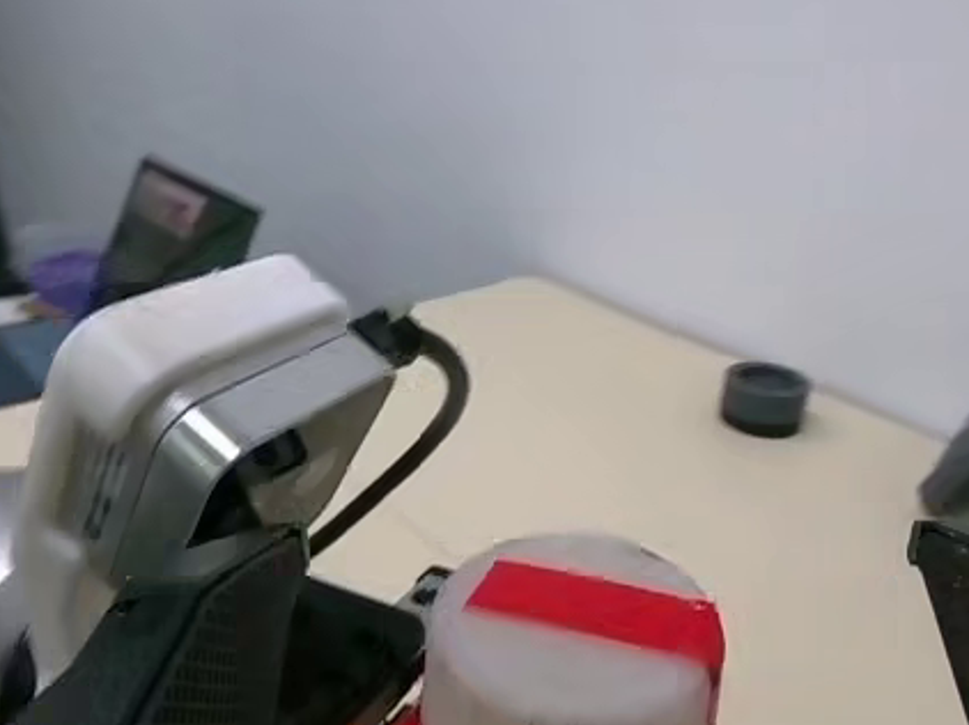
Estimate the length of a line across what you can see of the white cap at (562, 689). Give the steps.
Real span ≈ 3.4 cm
Edges: (423, 689), (715, 689)
Span in pixels = 715 - 423 = 292 px
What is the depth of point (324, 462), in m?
0.144
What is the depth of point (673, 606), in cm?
10.5
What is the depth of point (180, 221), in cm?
86.9
